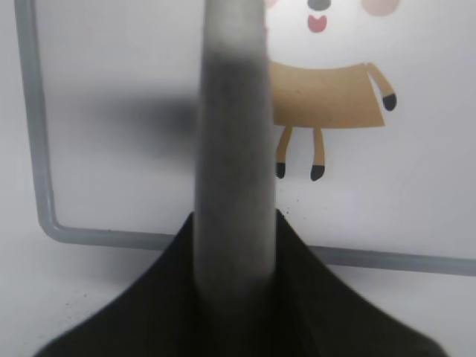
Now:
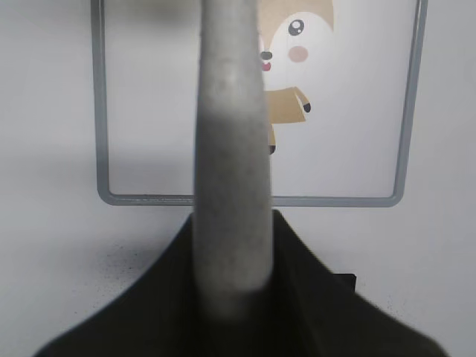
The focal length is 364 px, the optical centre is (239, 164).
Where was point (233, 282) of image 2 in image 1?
moved
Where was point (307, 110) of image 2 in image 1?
[389, 106]
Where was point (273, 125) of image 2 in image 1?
[323, 131]
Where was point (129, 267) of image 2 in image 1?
hidden
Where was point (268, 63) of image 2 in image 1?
[323, 17]
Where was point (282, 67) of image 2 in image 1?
[349, 25]
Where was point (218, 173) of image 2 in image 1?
moved
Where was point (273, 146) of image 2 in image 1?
[321, 167]
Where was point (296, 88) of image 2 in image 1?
[371, 65]
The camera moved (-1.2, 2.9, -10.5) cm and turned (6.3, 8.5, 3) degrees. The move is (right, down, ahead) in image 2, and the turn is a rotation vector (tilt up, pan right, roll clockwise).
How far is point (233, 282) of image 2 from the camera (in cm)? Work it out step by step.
In image 1: it moved, so can't triangulate
Estimated depth ≈ 7.9 cm
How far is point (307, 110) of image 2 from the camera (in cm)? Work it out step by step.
In image 1: (389, 106)
Lens distortion: small
With the camera's turn undone = (389, 106) rotated by (-6.3, -8.5, -3) degrees = (326, 142)
Shift in y = 142 - 110 = 32 px
Pixels from centre = 142 - 164 = -22 px
Depth = (focal length × move down - pixels from centre × move ahead) / shift = (364 × 2.9 - (-22) × (-10.5)) / 32 = (1055.6 - 231) / 32 = 824.6 / 32 = 25.8 cm
